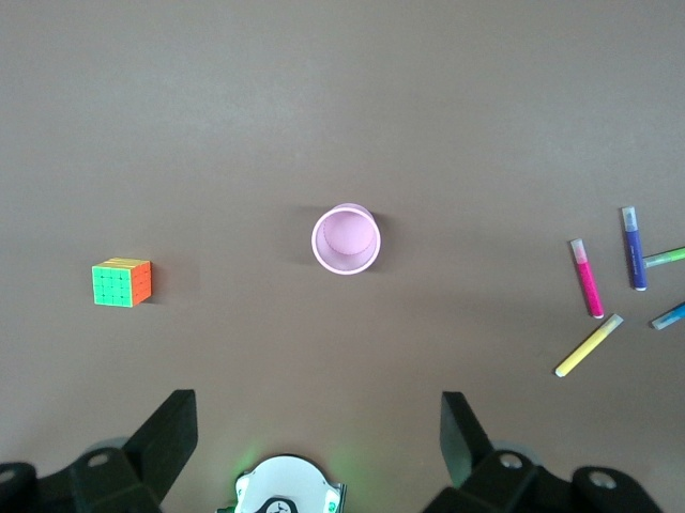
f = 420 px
[INFO] the surface at (x=46, y=273) camera range: 67.8 cm
[INFO] the surface at (x=549, y=63) camera range: 56.9 cm
[INFO] the surface at (x=374, y=386) z-depth: 69.5 cm
[INFO] the surface at (x=536, y=160) distance from viewpoint: 60.1 cm
[INFO] the surface at (x=500, y=329) ↔ the surface at (x=549, y=63) distance: 39.6 cm
[INFO] d(the surface at (x=374, y=386), the surface at (x=46, y=273)): 57.4 cm
